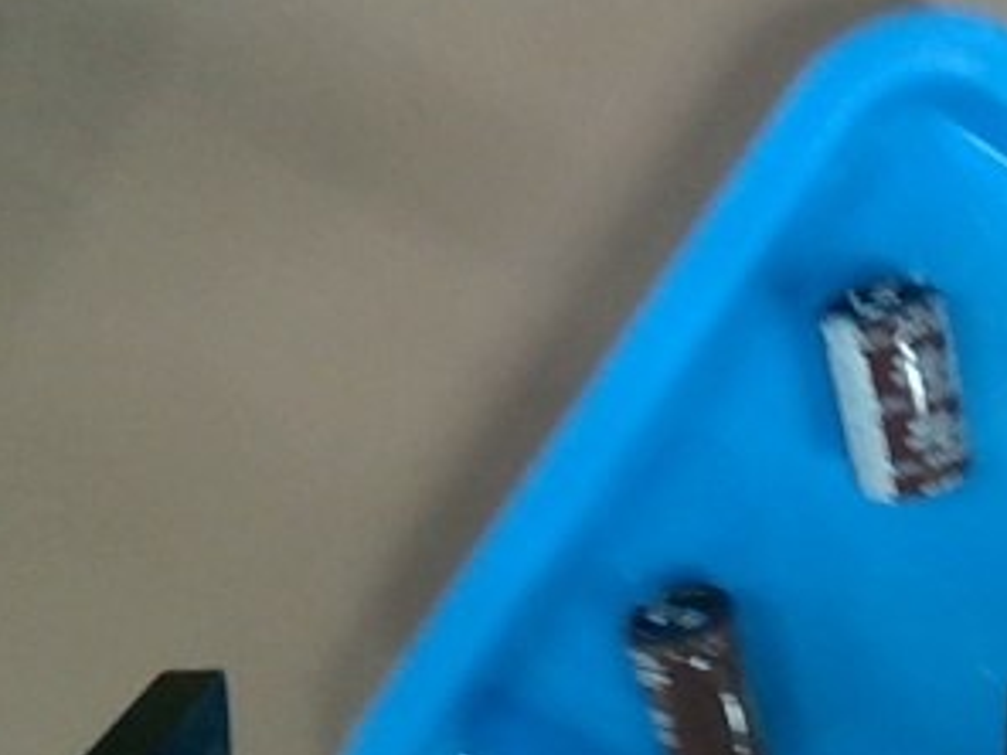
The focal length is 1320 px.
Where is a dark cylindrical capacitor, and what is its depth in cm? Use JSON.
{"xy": [685, 651], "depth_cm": 32.3}
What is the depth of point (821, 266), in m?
0.33
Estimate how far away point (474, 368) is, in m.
0.34
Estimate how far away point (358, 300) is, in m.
0.33
